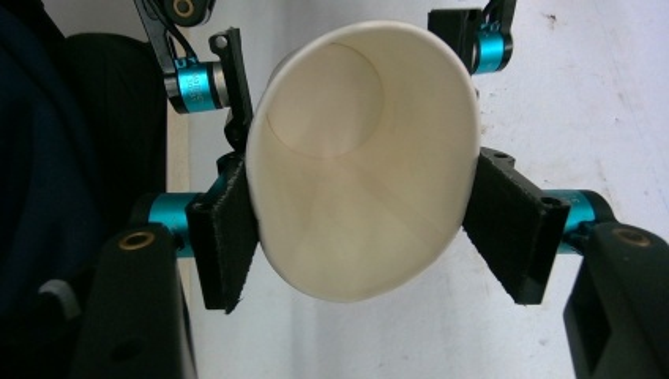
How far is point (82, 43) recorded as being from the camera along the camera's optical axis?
1.062ft

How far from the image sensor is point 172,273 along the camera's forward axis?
61mm

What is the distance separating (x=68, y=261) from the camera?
0.786 ft

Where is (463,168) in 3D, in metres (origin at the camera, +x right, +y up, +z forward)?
(0.038, 0.006, 0.101)

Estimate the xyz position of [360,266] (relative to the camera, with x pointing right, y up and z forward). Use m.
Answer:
(0.008, -0.025, 0.110)

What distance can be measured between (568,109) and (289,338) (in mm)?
236

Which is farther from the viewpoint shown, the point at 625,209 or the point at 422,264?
the point at 625,209

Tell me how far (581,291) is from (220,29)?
0.767 feet

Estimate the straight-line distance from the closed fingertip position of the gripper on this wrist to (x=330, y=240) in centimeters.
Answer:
1.5

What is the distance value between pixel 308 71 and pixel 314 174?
0.134 feet

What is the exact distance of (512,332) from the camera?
193 mm

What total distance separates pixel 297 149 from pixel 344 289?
68 millimetres

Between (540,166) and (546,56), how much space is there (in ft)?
0.285

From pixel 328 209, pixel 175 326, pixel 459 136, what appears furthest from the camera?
pixel 328 209

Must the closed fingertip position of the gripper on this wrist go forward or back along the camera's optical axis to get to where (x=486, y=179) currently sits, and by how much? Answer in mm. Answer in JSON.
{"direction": "back", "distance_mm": 18}

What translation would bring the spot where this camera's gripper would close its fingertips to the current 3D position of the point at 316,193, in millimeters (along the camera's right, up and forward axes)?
(-16, 5, 20)

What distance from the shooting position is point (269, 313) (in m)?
0.183

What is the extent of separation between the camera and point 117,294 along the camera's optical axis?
5.5 cm

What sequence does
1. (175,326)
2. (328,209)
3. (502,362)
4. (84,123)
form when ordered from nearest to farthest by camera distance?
(175,326) < (328,209) < (502,362) < (84,123)

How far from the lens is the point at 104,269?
0.060 m

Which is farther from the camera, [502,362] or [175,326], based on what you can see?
[502,362]

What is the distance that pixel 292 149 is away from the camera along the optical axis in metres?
0.147

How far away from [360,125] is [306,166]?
0.029 m

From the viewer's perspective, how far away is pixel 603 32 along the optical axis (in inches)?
10.11

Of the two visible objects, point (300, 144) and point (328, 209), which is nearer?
point (328, 209)

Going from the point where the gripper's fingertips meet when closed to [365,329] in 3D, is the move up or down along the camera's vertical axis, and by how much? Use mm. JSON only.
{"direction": "down", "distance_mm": 69}

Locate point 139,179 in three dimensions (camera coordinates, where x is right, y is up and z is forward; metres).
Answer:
(-0.168, 0.008, 0.296)
